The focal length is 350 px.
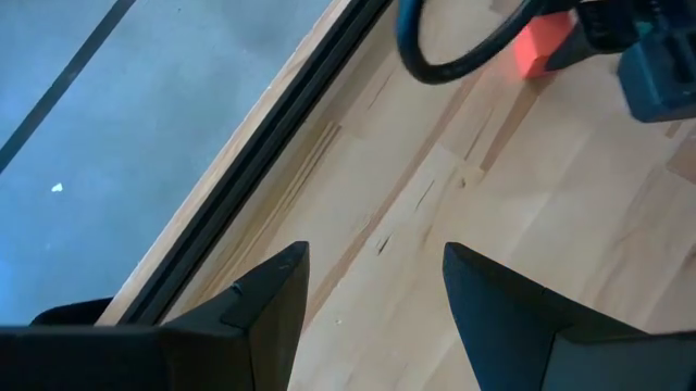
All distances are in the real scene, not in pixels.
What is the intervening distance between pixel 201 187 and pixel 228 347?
0.836ft

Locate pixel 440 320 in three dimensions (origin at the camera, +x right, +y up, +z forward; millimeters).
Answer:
(63, -84, 243)

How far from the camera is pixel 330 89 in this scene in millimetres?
287

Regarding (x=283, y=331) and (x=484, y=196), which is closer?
(x=283, y=331)

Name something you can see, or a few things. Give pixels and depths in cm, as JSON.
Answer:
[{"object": "cube", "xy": [541, 43], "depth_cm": 23.9}]

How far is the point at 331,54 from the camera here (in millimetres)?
277

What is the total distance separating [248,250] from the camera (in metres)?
0.272

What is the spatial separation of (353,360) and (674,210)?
240mm

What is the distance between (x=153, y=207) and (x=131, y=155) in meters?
0.238

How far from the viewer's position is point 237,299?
6.9 centimetres

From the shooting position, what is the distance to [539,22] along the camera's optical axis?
241 millimetres

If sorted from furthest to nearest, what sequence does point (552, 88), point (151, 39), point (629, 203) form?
point (151, 39), point (552, 88), point (629, 203)

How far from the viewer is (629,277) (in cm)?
23.1

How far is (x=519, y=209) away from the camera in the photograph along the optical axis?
0.249 m

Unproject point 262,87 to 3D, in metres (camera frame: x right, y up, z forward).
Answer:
(-0.327, 0.416, 1.311)

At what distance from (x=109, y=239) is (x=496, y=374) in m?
1.537

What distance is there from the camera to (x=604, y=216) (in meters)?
0.240

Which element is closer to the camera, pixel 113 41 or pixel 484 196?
pixel 484 196
